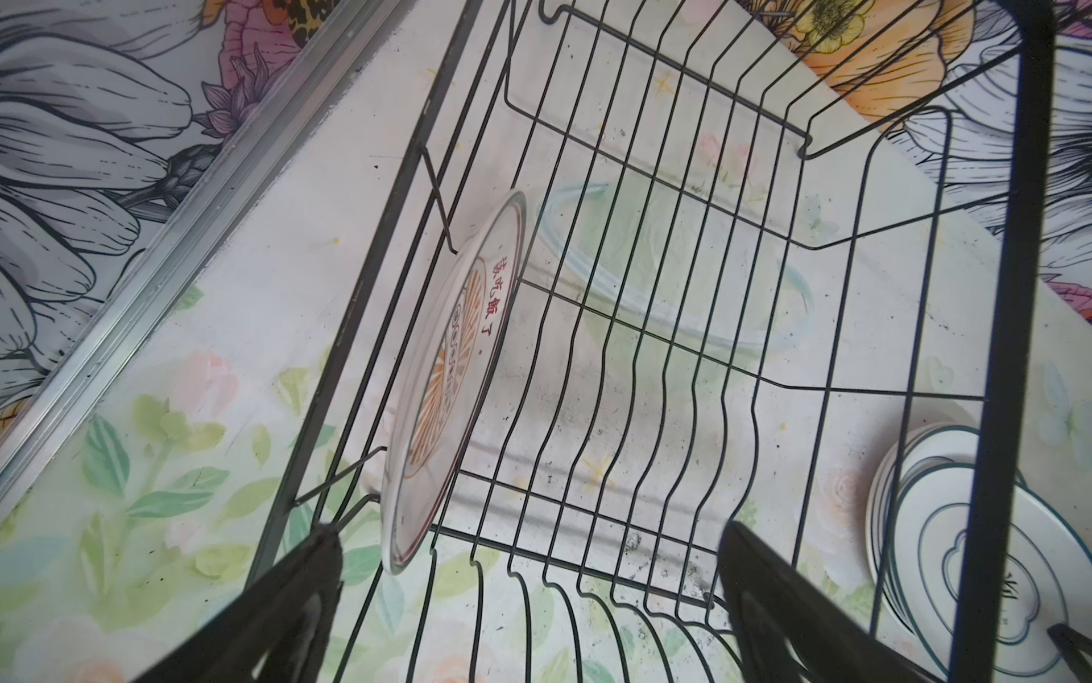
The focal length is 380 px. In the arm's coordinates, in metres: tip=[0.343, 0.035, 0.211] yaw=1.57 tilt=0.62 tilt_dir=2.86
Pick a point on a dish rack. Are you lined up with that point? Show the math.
Dish rack: at (593, 496)
Spot straight below the gripper: (476, 438)
Error right in the picture ≈ 0.092 m
Error up in the picture ≈ -0.044 m
Picture right, in the arm's axes = (cos(yaw), sin(yaw)) = (cos(1.57), sin(1.57)) = (0.001, 1.000)
Picture up, in the arm's axes = (-sin(yaw), cos(yaw)) = (-1.000, 0.001)
Move = error right × picture right + error up × picture up = 0.092 × (0.001, 1.000) + (-0.044) × (-1.000, 0.001) = (0.044, 0.092) m
New position = tip + move = (0.343, 0.035) + (0.044, 0.092) = (0.387, 0.127) m
Length of the move = √(0.044² + 0.092²) = 0.102 m
Lined up (within 0.02 m)? 0.102 ≥ 0.02, so no
